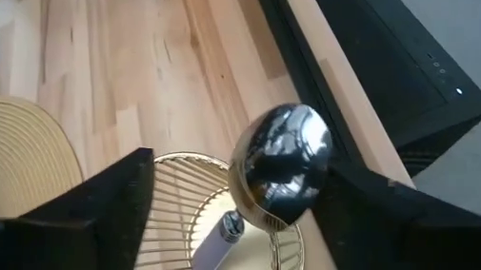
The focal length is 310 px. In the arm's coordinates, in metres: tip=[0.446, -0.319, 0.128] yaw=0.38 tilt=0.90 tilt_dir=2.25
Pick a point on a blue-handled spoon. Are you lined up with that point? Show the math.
Blue-handled spoon: at (281, 160)
Spot straight below the gripper: (281, 206)
Error right in the image ≈ 0.019 m
Error up in the image ≈ -0.010 m, after correcting for the viewing angle (in raw pixels, the point is above the landing spot)
Image right, in the arm's axes = (cos(yaw), sin(yaw)) = (cos(0.38), sin(0.38)) = (0.929, 0.371)
Image up, in the arm's axes = (-sin(yaw), cos(yaw)) = (-0.371, 0.929)
Move = error right * image right + error up * image up = 0.019 * (0.929, 0.371) + (-0.010) * (-0.371, 0.929) = (0.021, -0.002) m
Goal = tip + move = (0.446, -0.319) + (0.021, -0.002) = (0.467, -0.321) m
Distance to move = sqrt(0.021^2 + (-0.002)^2) = 0.021 m
Lined up (within 0.02 m)? 0.021 >= 0.02, so no
